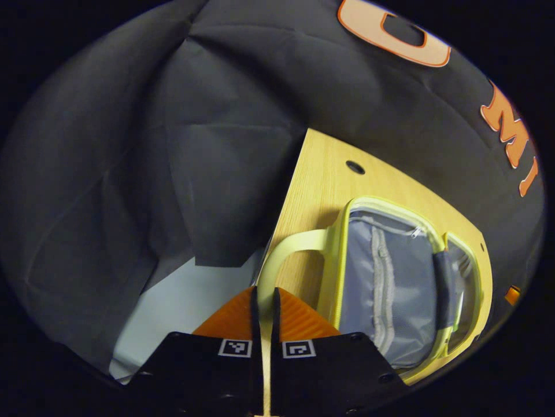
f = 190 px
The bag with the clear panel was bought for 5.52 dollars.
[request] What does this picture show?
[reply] A gripper with orange fingers is at a pale yellow-green strap joined to a clear-sided bag on a light wood-look surface, with dark fabric behind it.
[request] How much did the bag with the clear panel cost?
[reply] The bag cost 5.52 dollars.
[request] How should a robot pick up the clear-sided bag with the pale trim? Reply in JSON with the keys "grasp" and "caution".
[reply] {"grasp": "close the fingers around the strap or handle and lift slowly", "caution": "avoid pressing on or scratching the clear plastic"}
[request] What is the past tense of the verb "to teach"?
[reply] The past tense of "to teach" is "taught".
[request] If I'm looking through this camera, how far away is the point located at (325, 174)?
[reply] 37.1 cm
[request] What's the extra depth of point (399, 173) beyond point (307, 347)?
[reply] 45.1 cm
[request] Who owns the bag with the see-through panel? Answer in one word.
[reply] Unknown
